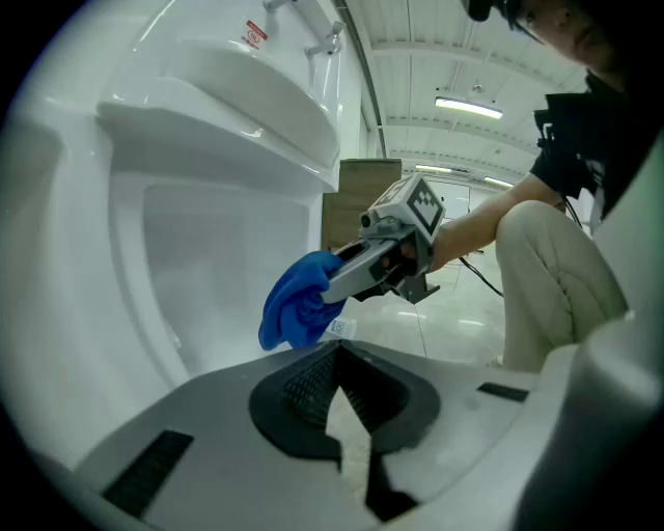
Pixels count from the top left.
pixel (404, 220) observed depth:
6 inches
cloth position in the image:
(296, 301)
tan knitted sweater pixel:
not in this picture
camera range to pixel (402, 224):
7 inches
